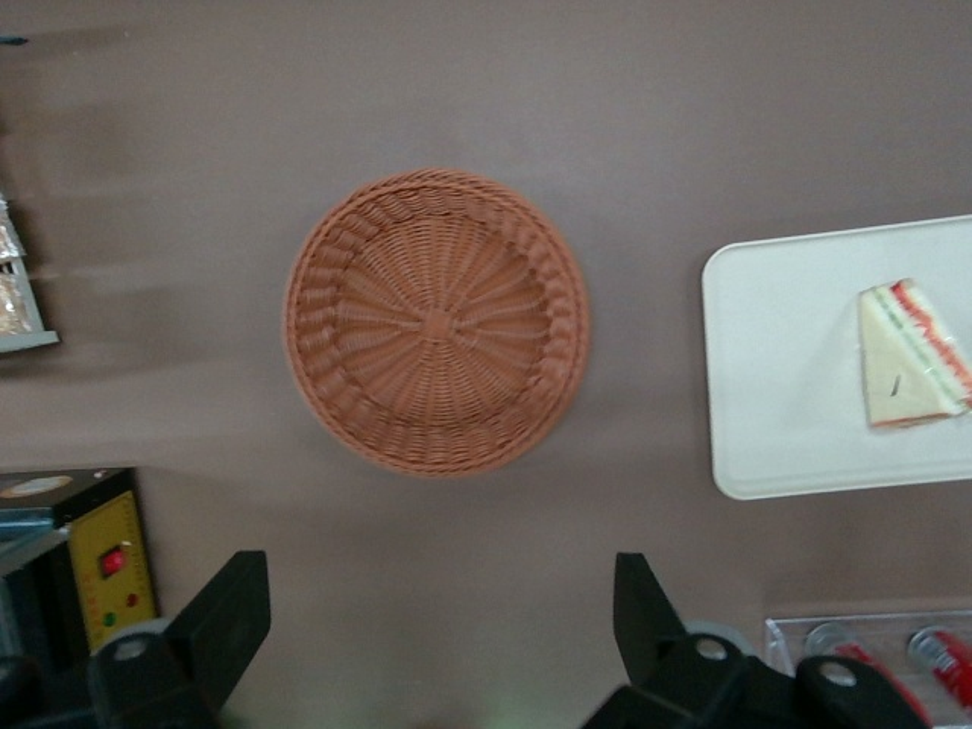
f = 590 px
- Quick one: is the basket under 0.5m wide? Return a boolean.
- true
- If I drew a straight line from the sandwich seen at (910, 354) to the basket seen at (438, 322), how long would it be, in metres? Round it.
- Around 0.48m.
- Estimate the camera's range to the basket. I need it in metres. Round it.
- The basket sits about 0.60m away.
